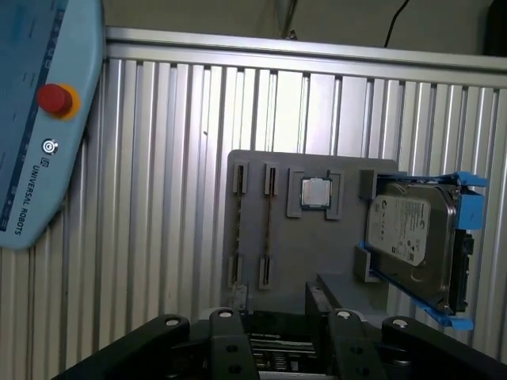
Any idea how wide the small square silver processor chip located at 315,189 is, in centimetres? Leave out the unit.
3.2
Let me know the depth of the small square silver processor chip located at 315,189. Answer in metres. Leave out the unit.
0.363
